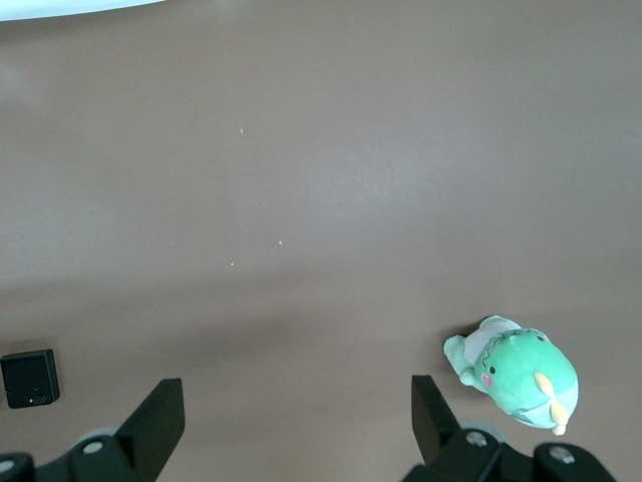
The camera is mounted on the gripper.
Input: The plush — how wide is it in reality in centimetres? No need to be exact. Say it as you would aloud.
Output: Ten centimetres.
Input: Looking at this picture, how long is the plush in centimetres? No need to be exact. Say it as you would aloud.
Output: Fifteen centimetres.
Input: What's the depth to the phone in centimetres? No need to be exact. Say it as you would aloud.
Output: Sixty centimetres.
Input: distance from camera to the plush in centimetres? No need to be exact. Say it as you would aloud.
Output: Forty-three centimetres.
